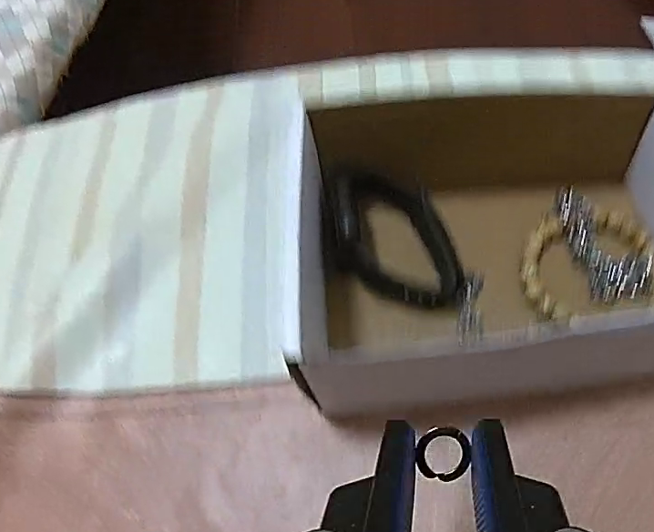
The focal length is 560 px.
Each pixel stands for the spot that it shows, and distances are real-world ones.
Point (261, 250) lies at a distance from point (250, 156) of about 2.6 inches.
Point (352, 48) is at a depth of 42.2 inches.
Between point (571, 25) and point (261, 250), the one closer to the camera is point (261, 250).
From the lens, point (250, 156) is about 12.7 inches away.
From where the picture was taken, point (197, 515) is about 8.8 inches away.
The estimated depth of point (102, 489) from the camera is 9.2 inches.
Point (121, 13) sits 50.3 inches from the camera.
The Euclidean distance from point (571, 25) to point (352, 48) measures 19.0 inches.
